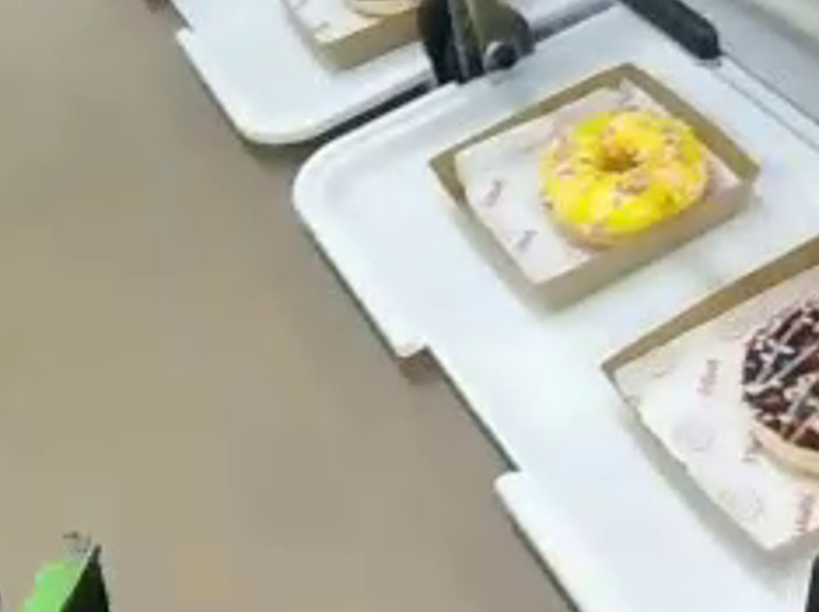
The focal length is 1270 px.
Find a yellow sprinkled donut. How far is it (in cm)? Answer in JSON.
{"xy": [621, 173], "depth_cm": 68.4}
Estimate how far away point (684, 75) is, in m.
0.774
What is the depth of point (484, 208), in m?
0.731
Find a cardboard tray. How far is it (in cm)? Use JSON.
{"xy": [596, 271], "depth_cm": 65.9}
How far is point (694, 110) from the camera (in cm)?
70.3
